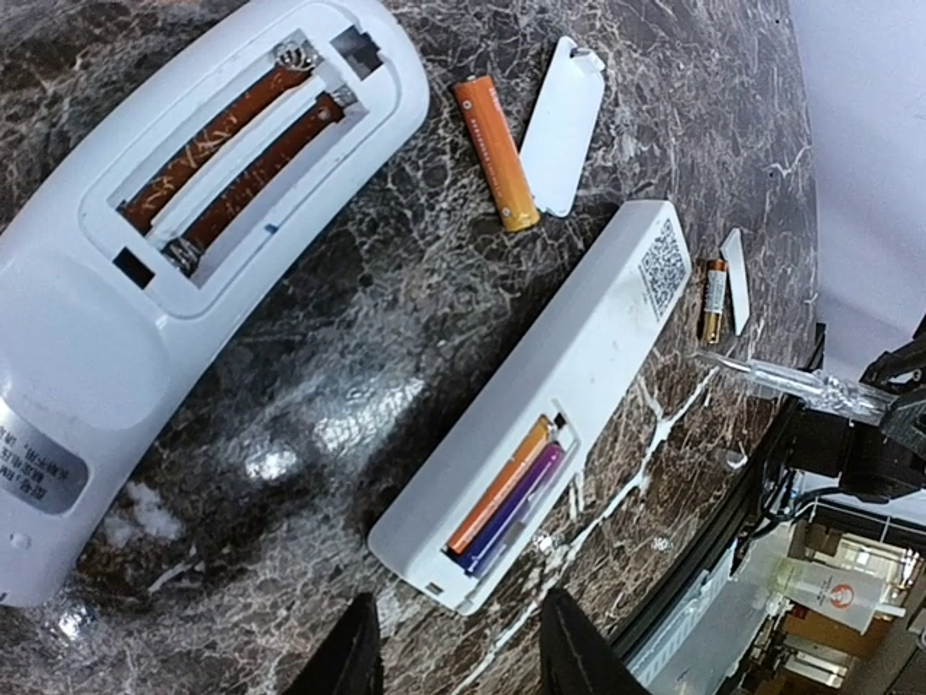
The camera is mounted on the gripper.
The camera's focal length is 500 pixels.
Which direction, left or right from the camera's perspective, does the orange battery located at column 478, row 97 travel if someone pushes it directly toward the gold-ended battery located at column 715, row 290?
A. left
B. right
B.
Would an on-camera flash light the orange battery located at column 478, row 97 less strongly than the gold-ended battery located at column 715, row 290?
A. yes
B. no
B.
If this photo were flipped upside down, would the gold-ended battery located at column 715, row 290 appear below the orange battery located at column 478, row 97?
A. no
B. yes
A.
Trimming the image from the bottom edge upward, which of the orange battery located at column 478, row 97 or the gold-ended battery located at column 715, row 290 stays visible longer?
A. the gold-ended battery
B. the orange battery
B.
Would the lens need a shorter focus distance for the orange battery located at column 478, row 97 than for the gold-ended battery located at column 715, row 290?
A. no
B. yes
B.
